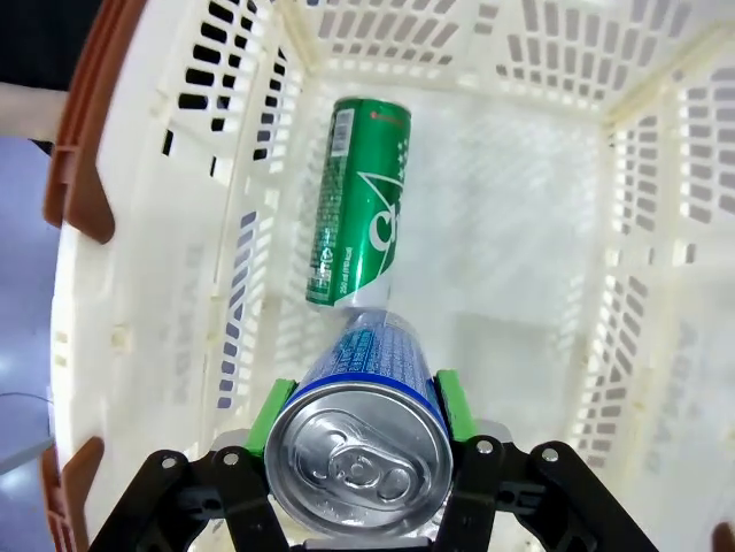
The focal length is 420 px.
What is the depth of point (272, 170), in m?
0.263
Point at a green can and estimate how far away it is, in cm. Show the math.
Pixel: (358, 207)
Opposite edges: (318, 198), (400, 209)
Size in pixels = √((400 - 318)² + (209 - 198)²) = 83 px
Physical size ≈ 5.0 cm
Distance from the camera = focal length × physical size / size in pixels = 420 × 5.0 / 83 = 25.3 cm
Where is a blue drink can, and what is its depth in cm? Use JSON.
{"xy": [358, 443], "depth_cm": 10.8}
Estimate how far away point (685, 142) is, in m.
0.167
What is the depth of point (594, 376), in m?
0.252
